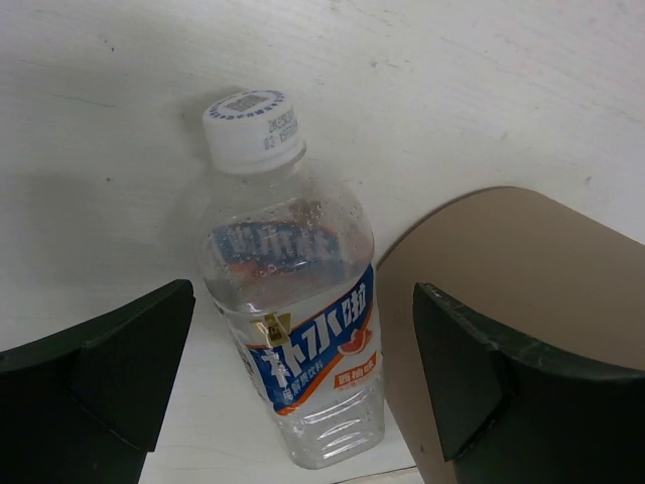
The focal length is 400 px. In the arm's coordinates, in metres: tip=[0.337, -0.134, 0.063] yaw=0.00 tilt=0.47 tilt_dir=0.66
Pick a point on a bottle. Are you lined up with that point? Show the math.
Bottle: pixel (287, 242)
Going straight down, the gripper lands at: (300, 290)
Offset right in the picture: about -0.003 m
Offset up in the picture: about 0.020 m
Picture right, in the arm's axes = (cos(yaw), sin(yaw)) = (cos(0.00), sin(0.00)) = (1.000, 0.000)
Picture up, in the arm's axes = (-sin(yaw), cos(yaw)) = (0.000, 1.000)
Move = offset right * picture right + offset up * picture up = -0.003 * (1.000, 0.000) + 0.020 * (0.000, 1.000) = (-0.003, 0.020) m
New position = tip + move = (0.337, -0.134) + (-0.003, 0.020) = (0.334, -0.114) m
Length of the move = sqrt((-0.003)^2 + 0.020^2) = 0.02022 m
Lined up (within 0.02 m)? 0.02022 >= 0.02, so no
